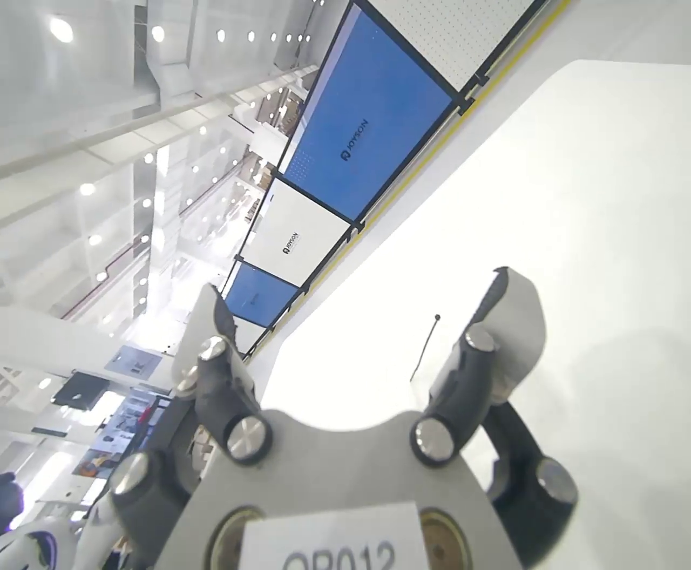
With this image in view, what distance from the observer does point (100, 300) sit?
5.472 m

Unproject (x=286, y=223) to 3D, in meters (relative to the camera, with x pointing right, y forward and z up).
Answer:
(-0.715, 2.793, 0.570)

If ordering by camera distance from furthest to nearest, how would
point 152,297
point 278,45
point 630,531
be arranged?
point 278,45 → point 152,297 → point 630,531

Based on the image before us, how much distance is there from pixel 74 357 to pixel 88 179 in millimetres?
3248

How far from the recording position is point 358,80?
1833 mm

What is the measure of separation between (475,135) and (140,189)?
7.588m

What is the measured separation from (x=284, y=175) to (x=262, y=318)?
2522 millimetres

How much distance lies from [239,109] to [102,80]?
3201 mm

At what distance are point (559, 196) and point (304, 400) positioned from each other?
20.42 inches

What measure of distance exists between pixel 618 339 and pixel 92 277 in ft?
26.912

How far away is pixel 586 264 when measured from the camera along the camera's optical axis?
19.1 centimetres

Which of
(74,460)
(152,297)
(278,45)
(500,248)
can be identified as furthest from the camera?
(278,45)

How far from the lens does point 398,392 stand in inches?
11.60

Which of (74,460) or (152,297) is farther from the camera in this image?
(152,297)

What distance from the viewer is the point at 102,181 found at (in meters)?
4.988

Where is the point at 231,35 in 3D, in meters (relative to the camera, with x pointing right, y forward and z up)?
(-3.322, 6.725, 6.640)

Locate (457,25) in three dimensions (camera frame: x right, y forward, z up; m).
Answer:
(0.687, 1.544, 1.576)

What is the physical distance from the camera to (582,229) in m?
0.201

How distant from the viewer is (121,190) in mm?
5419

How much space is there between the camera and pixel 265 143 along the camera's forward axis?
7.640m

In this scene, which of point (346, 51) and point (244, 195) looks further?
point (244, 195)

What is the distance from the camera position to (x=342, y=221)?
273.6 cm

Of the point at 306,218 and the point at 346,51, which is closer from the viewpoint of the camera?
the point at 346,51
